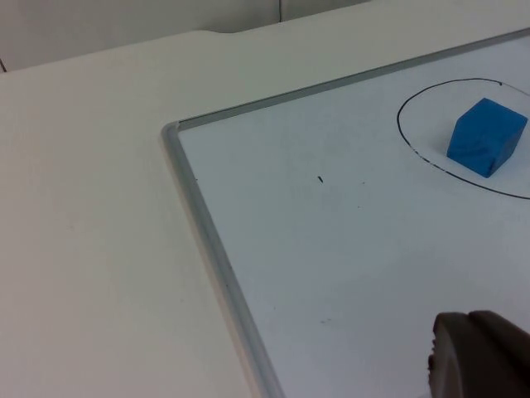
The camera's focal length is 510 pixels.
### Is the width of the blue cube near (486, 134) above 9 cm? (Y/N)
N

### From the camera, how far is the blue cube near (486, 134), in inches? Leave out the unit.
19.5

